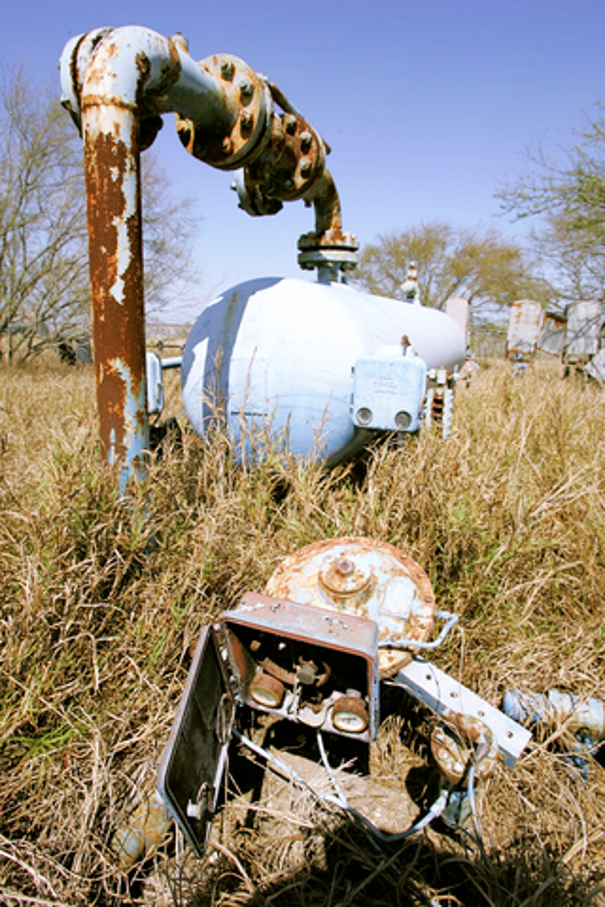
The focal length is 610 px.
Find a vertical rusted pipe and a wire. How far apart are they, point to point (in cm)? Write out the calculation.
Vertical rusted pipe: at (116, 280), depth ≈ 195.7 cm
Wire: at (365, 821), depth ≈ 148.6 cm
Gap in the image plane ≈ 162.2 cm
Depth gap = 195.7 − 148.6 = 47.1 cm
Distance = √(gap in the image plane² + depth gap²) = √(162.2² + 47.1²) = 168.9 cm
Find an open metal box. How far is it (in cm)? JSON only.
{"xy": [267, 683], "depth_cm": 156.1}
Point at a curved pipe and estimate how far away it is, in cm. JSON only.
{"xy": [114, 144], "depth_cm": 190.2}
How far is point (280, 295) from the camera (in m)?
2.60
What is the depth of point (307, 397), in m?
2.54
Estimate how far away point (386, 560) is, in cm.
184.9
